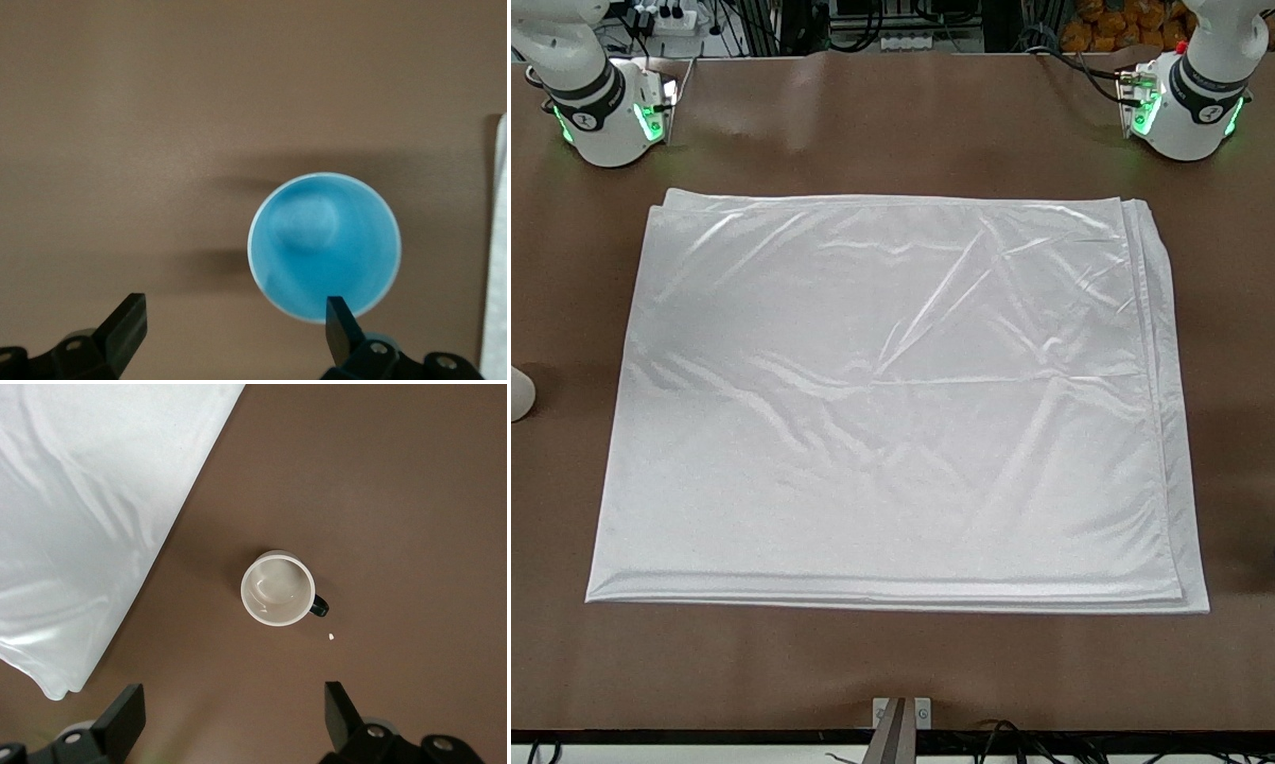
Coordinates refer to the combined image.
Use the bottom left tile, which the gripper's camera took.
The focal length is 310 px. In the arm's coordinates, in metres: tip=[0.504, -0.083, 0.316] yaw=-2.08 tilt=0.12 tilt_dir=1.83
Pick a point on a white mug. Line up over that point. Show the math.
White mug: pixel (277, 589)
Going straight down, the gripper lands at: (264, 573)
Offset right in the picture ≈ 0.020 m
Offset up in the picture ≈ -0.026 m
Picture right, in the arm's axes = (cos(yaw), sin(yaw)) = (cos(-2.08), sin(-2.08)) = (-0.487, -0.873)
Picture up, in the arm's axes = (-sin(yaw), cos(yaw)) = (0.873, -0.487)
Move = offset right × picture right + offset up × picture up = 0.020 × (-0.487, -0.873) + (-0.026) × (0.873, -0.487) = (-0.032, -0.005) m
Goal = tip + move = (0.504, -0.083) + (-0.032, -0.005) = (0.472, -0.088) m
Distance to move = √((-0.032)² + (-0.005)²) = 0.032 m
Already lined up (within 0.02 m)? 0.032 ≥ 0.02, so no
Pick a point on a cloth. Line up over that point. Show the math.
Cloth: pixel (87, 503)
Going straight down, the gripper lands at: (264, 573)
Offset right in the picture ≈ -0.273 m
Offset up in the picture ≈ 0.109 m
Picture right, in the arm's axes = (cos(yaw), sin(yaw)) = (cos(-2.08), sin(-2.08)) = (-0.487, -0.873)
Picture up, in the arm's axes = (-sin(yaw), cos(yaw)) = (0.873, -0.487)
Move = offset right × picture right + offset up × picture up = -0.273 × (-0.487, -0.873) + 0.109 × (0.873, -0.487) = (0.228, 0.185) m
Goal = tip + move = (0.504, -0.083) + (0.228, 0.185) = (0.732, 0.102) m
Distance to move = √(0.228² + 0.185²) = 0.294 m
Already lined up (within 0.02 m)? 0.294 ≥ 0.02, so no
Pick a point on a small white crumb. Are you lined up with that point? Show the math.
Small white crumb: pixel (330, 637)
Going straight down, the gripper lands at: (264, 573)
Offset right in the picture ≈ 0.104 m
Offset up in the picture ≈ -0.102 m
Picture right, in the arm's axes = (cos(yaw), sin(yaw)) = (cos(-2.08), sin(-2.08)) = (-0.487, -0.873)
Picture up, in the arm's axes = (-sin(yaw), cos(yaw)) = (0.873, -0.487)
Move = offset right × picture right + offset up × picture up = 0.104 × (-0.487, -0.873) + (-0.102) × (0.873, -0.487) = (-0.140, -0.041) m
Goal = tip + move = (0.504, -0.083) + (-0.140, -0.041) = (0.364, -0.124) m
Distance to move = √((-0.140)² + (-0.041)²) = 0.146 m
Lined up (within 0.02 m)? 0.146 ≥ 0.02, so no
